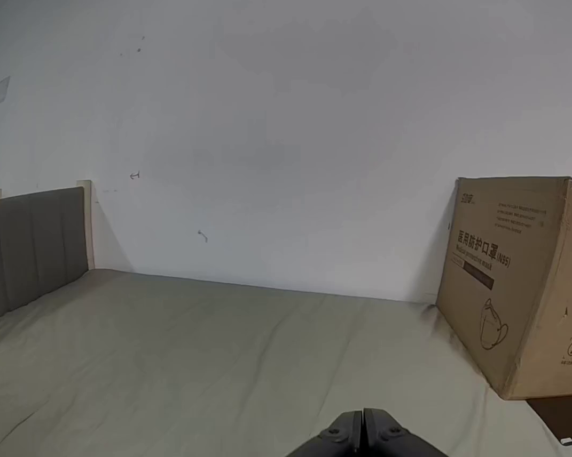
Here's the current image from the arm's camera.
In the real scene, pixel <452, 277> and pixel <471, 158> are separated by 459 millimetres, point to point.
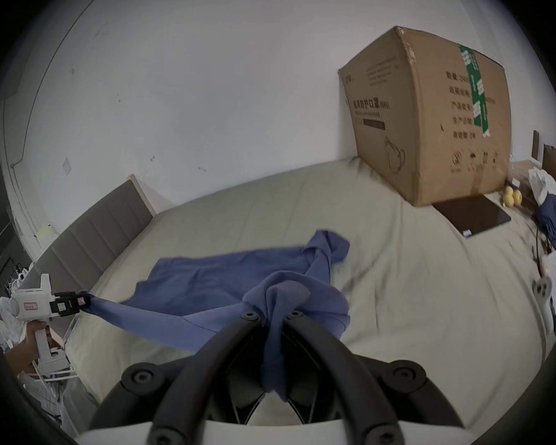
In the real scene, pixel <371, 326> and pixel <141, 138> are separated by 1473 millimetres, point to point.
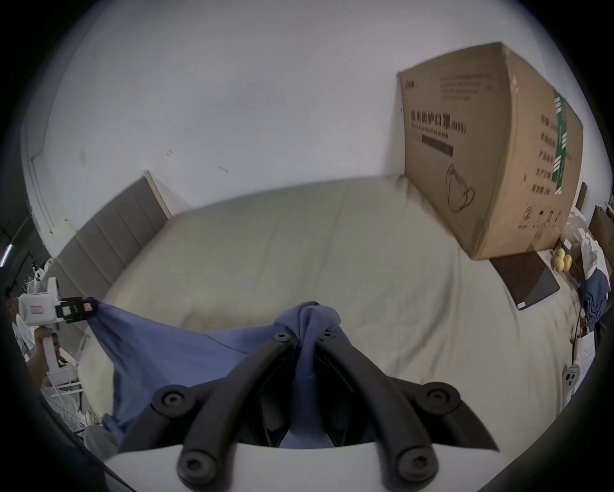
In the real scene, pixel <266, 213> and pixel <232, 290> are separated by 359 millimetres, point to point.
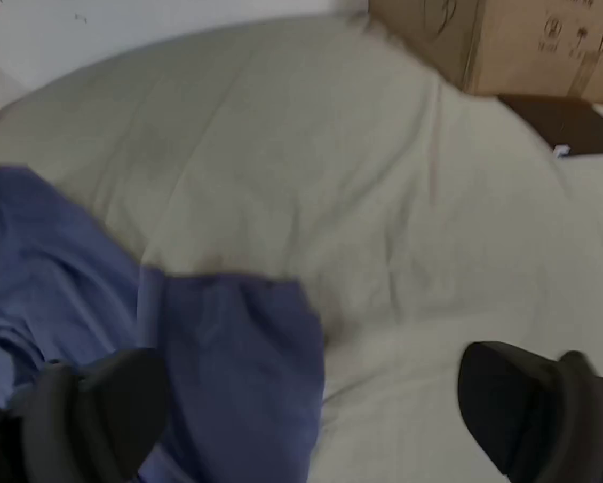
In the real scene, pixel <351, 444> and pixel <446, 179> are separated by 259 millimetres, point to point.
